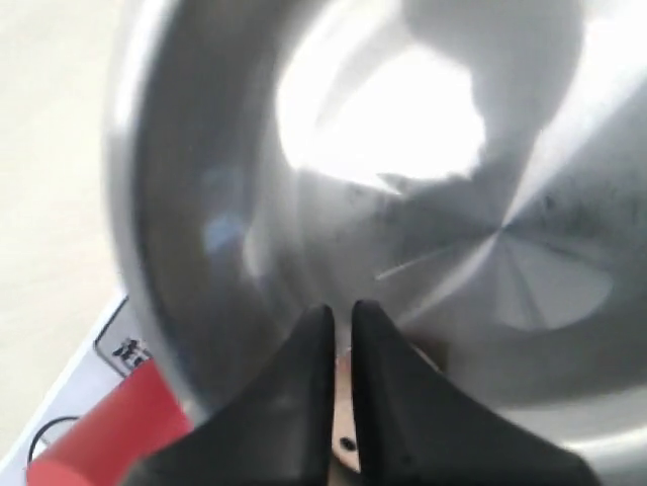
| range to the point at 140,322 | 5.1 inches |
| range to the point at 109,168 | 4.5 inches |
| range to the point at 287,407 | 2.8 inches |
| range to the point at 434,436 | 2.4 inches |
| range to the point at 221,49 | 4.6 inches |
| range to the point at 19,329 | 8.8 inches |
